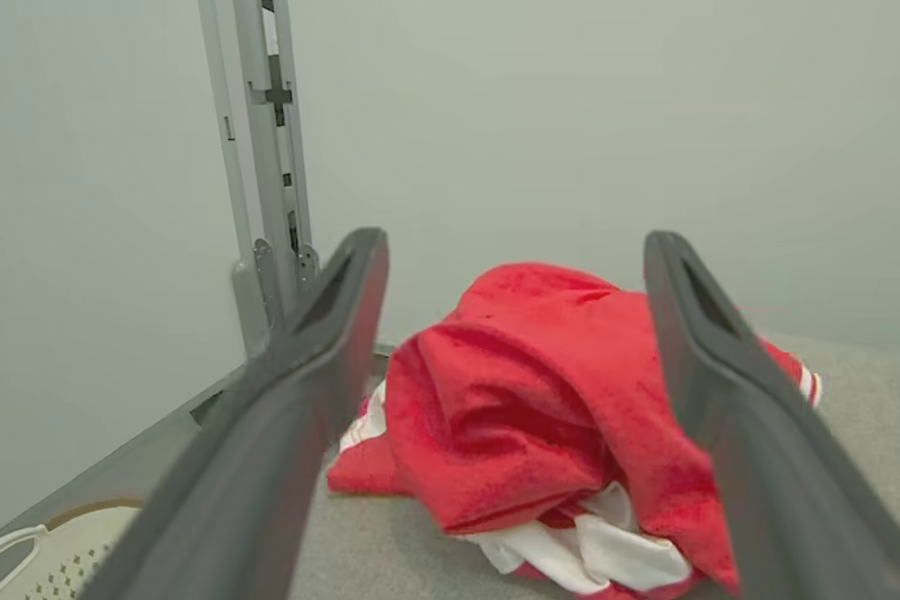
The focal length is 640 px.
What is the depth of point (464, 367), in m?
0.281
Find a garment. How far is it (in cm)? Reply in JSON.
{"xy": [515, 429], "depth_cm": 27.8}
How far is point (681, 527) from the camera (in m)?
0.265
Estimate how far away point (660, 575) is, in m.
0.268
